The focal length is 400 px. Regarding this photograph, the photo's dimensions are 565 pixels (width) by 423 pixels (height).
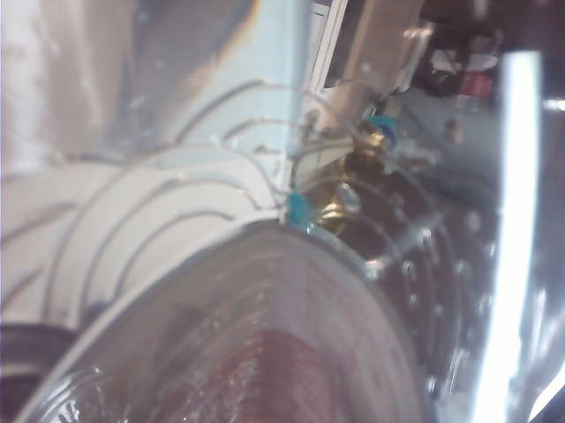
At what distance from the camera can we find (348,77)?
0.522 metres

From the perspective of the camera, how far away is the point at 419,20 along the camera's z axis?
0.491 m

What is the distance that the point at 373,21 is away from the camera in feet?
1.647

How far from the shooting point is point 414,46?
508 mm
